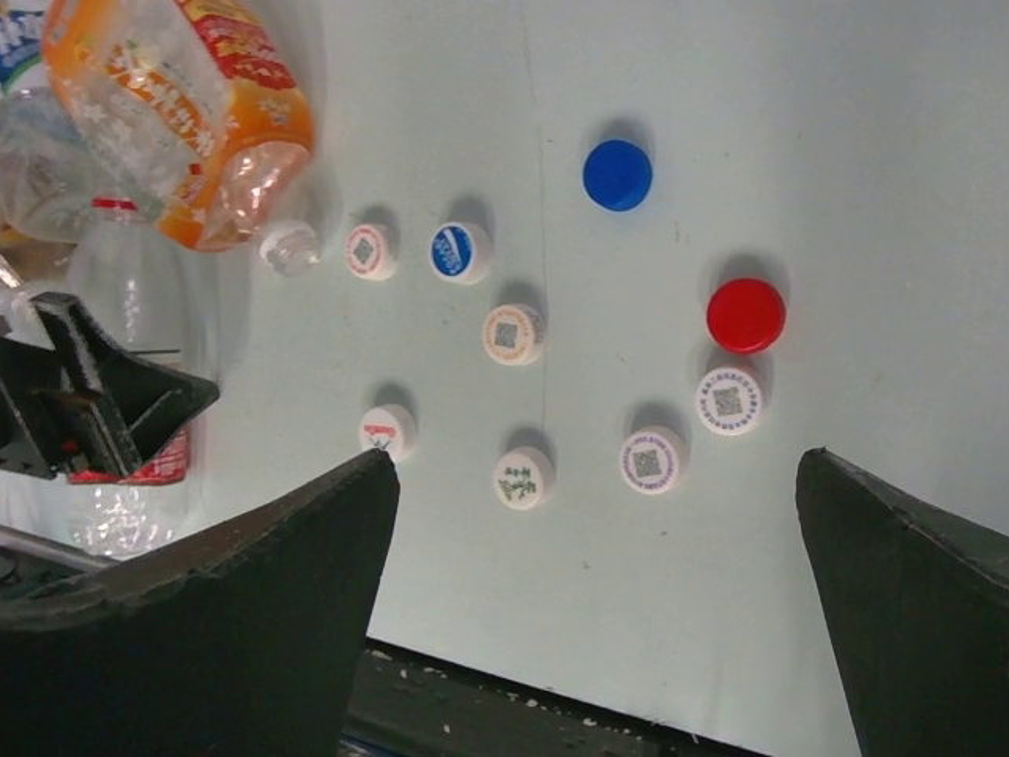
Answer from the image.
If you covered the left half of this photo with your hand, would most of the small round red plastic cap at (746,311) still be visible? Yes
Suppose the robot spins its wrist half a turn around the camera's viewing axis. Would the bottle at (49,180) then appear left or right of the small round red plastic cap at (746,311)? Right
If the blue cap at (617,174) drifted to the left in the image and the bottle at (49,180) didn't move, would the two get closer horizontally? Yes
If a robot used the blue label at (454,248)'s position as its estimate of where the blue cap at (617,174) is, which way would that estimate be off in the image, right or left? Left
